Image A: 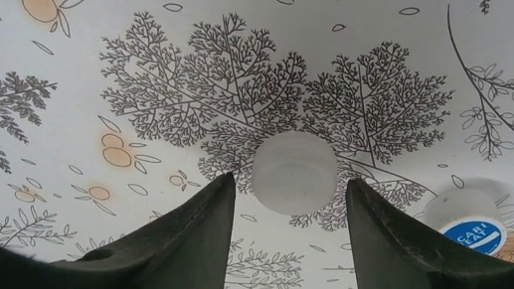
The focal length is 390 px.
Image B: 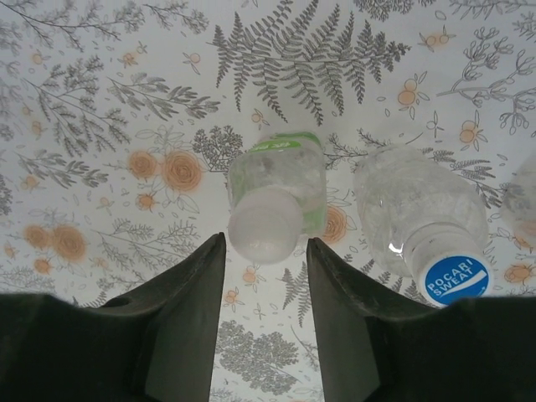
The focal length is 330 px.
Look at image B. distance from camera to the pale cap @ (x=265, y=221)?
14.4 centimeters
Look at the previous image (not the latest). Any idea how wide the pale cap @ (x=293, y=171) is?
3.0 centimeters
